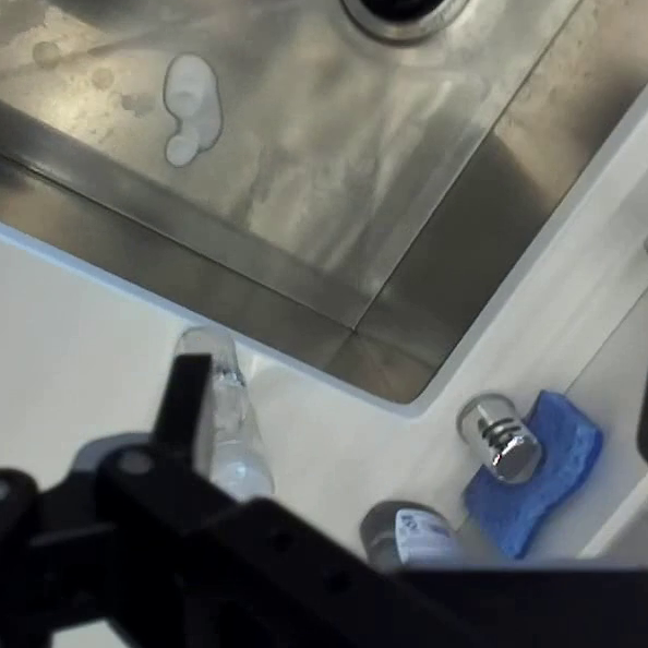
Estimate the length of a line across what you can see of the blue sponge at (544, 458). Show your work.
Physical size ≈ 11.1 cm
Edges: (485, 533), (582, 413)
Size in the image = √((582 − 485)² + (533 − 413)²) = 154 px
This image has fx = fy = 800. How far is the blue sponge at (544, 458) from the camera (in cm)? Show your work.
Distance from the camera = focal length × physical size / size in the image = 800 × 11.1 / 154 = 57.7 cm
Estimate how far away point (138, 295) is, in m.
0.51
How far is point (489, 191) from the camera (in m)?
0.70
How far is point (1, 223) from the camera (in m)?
0.49
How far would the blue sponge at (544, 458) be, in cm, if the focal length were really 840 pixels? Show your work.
Distance from the camera = focal length × physical size / size in the image = 840 × 11.1 / 154 = 60.5 cm
